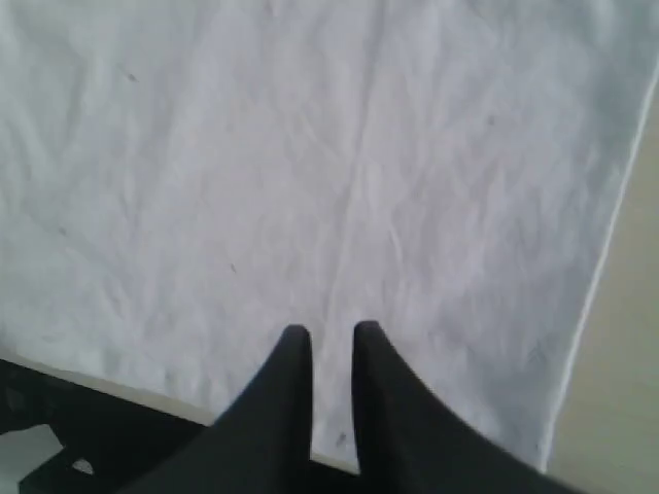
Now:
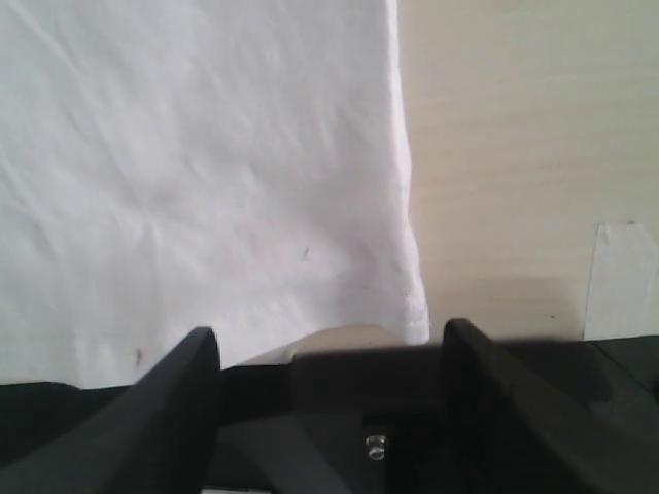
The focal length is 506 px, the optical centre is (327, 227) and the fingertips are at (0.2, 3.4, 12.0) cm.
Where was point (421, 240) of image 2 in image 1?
[554, 437]
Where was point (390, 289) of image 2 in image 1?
[524, 458]
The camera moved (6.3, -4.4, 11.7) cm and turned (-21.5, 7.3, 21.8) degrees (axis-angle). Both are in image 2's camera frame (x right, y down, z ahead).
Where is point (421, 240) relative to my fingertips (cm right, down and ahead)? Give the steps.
Same point in image 1: (554, 437)
Lens distortion: small
With the camera's turn undone = (554, 437) rotated by (21.5, -7.3, -21.8) degrees = (493, 159)
Parallax in y = 159 − 240 = -81 px
Pixels from centre = 159 − 227 = -68 px
Depth = (focal length × move down − pixels from centre × move ahead) / parallax = (506 × (-4.4) − (-68) × 11.7) / (-81) = (-2226.4 − (-795.6)) / (-81) = -1430.8 / (-81) = 17.7 cm
Right of the camera = (x − centre x) × depth / focal length = (421 − 327) × 17.7 / 506 = 3.3 cm
Down from the camera = (y − centre y) × depth / focal length = (240 − 227) × 17.7 / 506 = 0.5 cm
Offset = (right, down, depth) − fingertips = (3.3, 0.5, 17.7) − (0.2, 3.4, 12.0) = (3.1, -2.9, 5.7) cm
Would the fingertips close on that exact spot? no
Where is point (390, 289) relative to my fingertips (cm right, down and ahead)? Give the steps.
Same point in image 1: (524, 458)
Lens distortion: small
With the camera's turn undone = (524, 458) rotated by (21.5, -7.3, -21.8) degrees = (473, 186)
Parallax in y = 186 − 289 = -103 px
Pixels from centre = 186 − 227 = -41 px
Depth = (focal length × move down − pixels from centre × move ahead) / parallax = (506 × (-4.4) − (-41) × 11.7) / (-103) = (-2226.4 − (-479.7)) / (-103) = -1746.7 / (-103) = 17.0 cm
Right of the camera = (x − centre x) × depth / focal length = (390 − 327) × 17.0 / 506 = 2.1 cm
Down from the camera = (y − centre y) × depth / focal length = (289 − 227) × 17.0 / 506 = 2.1 cm
Offset = (right, down, depth) − fingertips = (2.1, 2.1, 17.0) − (0.2, 3.4, 12.0) = (1.9, -1.3, 5.0) cm
Would the fingertips close on that exact spot? no
